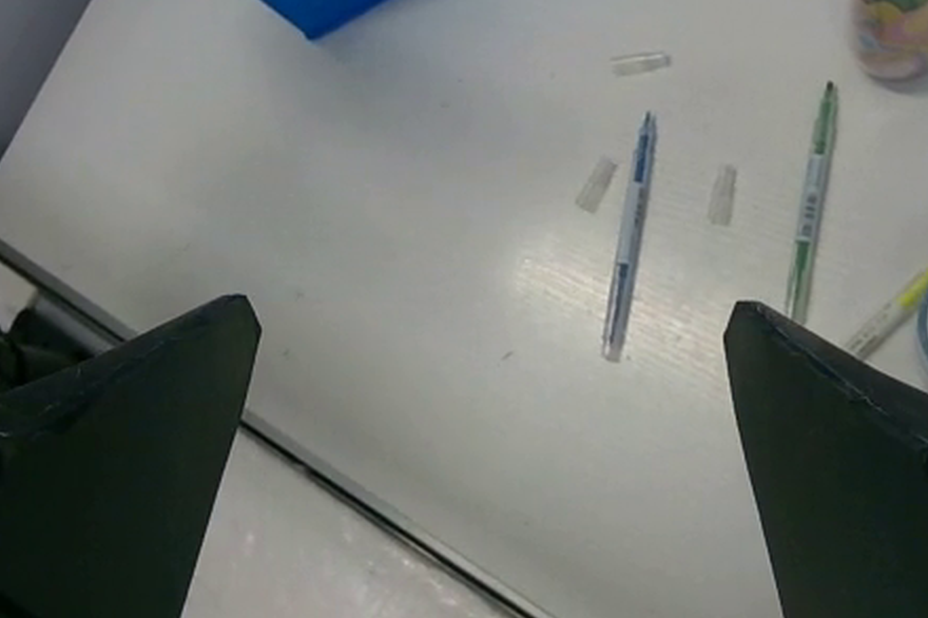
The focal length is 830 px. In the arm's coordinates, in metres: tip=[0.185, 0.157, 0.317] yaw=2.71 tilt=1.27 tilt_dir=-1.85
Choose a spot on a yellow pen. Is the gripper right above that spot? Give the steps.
Yellow pen: at (895, 313)
Going straight down, the gripper lands at: (771, 451)
Gap right in the picture ≈ 0.065 m
Gap up in the picture ≈ 0.062 m
Picture right, in the arm's axes = (cos(yaw), sin(yaw)) = (cos(2.71), sin(2.71)) = (-0.908, 0.418)
Picture up, in the arm's axes = (-sin(yaw), cos(yaw)) = (-0.418, -0.908)
Move = gap right × picture right + gap up × picture up = 0.065 × (-0.908, 0.418) + 0.062 × (-0.418, -0.908) = (-0.085, -0.029) m
Goal = tip + move = (0.185, 0.157) + (-0.085, -0.029) = (0.100, 0.128) m
Distance to move = √((-0.085)² + (-0.029)²) = 0.090 m
Lined up (within 0.02 m)? 0.090 ≥ 0.02, so no
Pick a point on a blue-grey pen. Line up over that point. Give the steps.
Blue-grey pen: at (642, 163)
Going straight down, the gripper lands at: (771, 451)
Gap right in the picture ≈ -0.057 m
Gap up in the picture ≈ 0.163 m
Picture right, in the arm's axes = (cos(yaw), sin(yaw)) = (cos(2.71), sin(2.71)) = (-0.908, 0.418)
Picture up, in the arm's axes = (-sin(yaw), cos(yaw)) = (-0.418, -0.908)
Move = gap right × picture right + gap up × picture up = -0.057 × (-0.908, 0.418) + 0.163 × (-0.418, -0.908) = (-0.016, -0.172) m
Goal = tip + move = (0.185, 0.157) + (-0.016, -0.172) = (0.169, -0.015) m
Distance to move = √((-0.016)² + (-0.172)²) = 0.173 m
Already lined up (within 0.02 m)? 0.173 ≥ 0.02, so no
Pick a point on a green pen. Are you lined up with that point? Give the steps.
Green pen: at (825, 127)
Going straight down, the gripper lands at: (771, 451)
Gap right in the picture ≈ 0.045 m
Gap up in the picture ≈ 0.165 m
Picture right, in the arm's axes = (cos(yaw), sin(yaw)) = (cos(2.71), sin(2.71)) = (-0.908, 0.418)
Picture up, in the arm's axes = (-sin(yaw), cos(yaw)) = (-0.418, -0.908)
Move = gap right × picture right + gap up × picture up = 0.045 × (-0.908, 0.418) + 0.165 × (-0.418, -0.908) = (-0.110, -0.131) m
Goal = tip + move = (0.185, 0.157) + (-0.110, -0.131) = (0.075, 0.026) m
Distance to move = √((-0.110)² + (-0.131)²) = 0.171 m
Lined up (within 0.02 m)? 0.171 ≥ 0.02, so no
